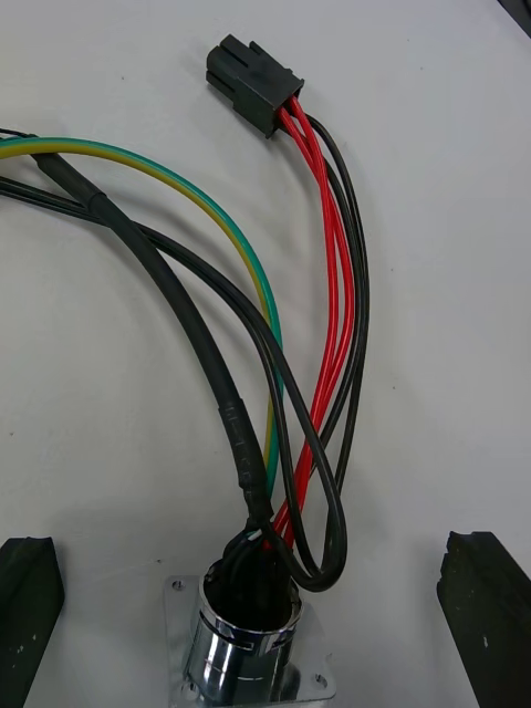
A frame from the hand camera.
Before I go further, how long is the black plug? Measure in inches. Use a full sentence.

Taking its longest dimension, the black plug measures about 1.0 in.

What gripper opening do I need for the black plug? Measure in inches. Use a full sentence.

The width of the black plug is 0.6 in.

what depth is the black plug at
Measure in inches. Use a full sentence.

The photo places the black plug at a depth of 4.7 in.

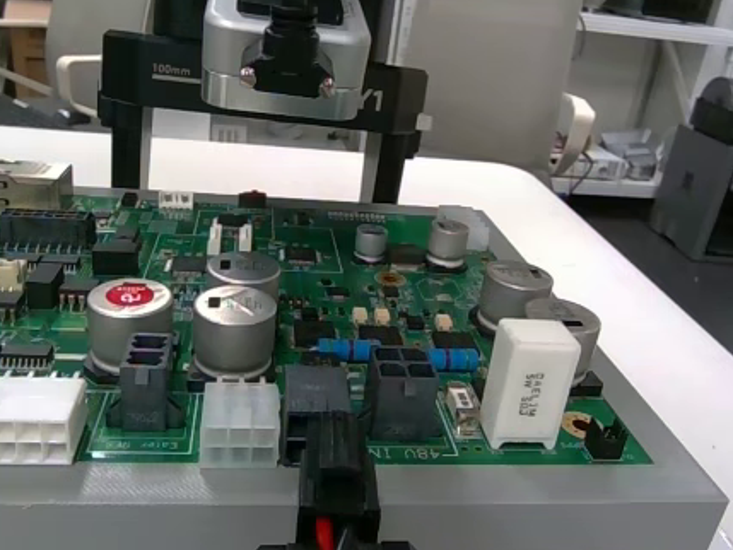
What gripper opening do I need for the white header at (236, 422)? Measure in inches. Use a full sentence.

The width of the white header at (236, 422) is 0.6 in.

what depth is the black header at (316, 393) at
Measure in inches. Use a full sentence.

The photo places the black header at (316, 393) at a depth of 5.1 in.

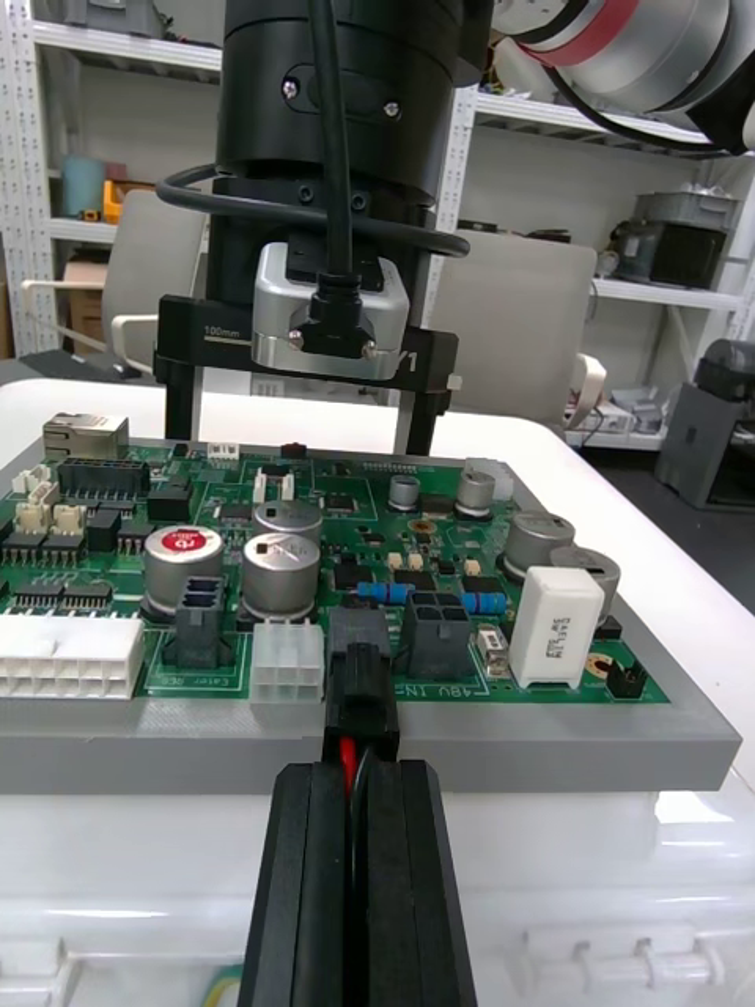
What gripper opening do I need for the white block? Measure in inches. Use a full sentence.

The width of the white block is 0.6 in.

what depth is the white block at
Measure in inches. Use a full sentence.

The photo places the white block at a depth of 5.1 in.

